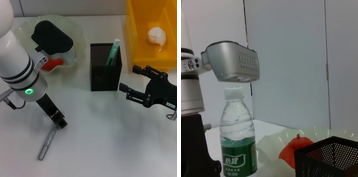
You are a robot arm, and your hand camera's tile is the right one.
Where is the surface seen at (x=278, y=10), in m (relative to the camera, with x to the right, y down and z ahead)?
(0.029, -0.257, 0.743)

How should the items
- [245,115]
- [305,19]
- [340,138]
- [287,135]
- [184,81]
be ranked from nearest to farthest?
[184,81]
[340,138]
[245,115]
[287,135]
[305,19]

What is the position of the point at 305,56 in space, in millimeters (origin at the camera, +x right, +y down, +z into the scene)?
(109, -96, 665)

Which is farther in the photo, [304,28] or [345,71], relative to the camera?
[304,28]

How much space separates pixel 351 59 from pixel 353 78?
4.7 cm

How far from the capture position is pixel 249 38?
0.909 m

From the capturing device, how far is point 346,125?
0.578m

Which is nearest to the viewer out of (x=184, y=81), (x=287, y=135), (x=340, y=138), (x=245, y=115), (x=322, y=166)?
(x=322, y=166)

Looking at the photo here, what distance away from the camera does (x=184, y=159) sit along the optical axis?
0.793 feet

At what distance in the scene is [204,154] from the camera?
256 millimetres

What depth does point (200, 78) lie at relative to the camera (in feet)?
2.747

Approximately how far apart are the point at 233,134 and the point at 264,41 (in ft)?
1.708

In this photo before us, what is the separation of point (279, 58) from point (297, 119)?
0.213 meters

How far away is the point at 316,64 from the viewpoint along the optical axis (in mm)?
635

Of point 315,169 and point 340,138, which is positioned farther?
point 340,138

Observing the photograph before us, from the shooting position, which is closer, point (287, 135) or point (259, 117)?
point (287, 135)

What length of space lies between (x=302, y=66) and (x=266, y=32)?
218 millimetres

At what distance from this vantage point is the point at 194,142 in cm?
24.9

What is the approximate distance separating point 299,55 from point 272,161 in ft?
1.184

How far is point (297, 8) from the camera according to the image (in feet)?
2.198

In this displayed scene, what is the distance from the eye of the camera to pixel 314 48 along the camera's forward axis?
2.072ft

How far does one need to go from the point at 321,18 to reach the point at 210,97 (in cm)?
49.8

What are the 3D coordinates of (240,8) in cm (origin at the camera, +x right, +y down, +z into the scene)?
(-11.3, -31.9, 90.5)
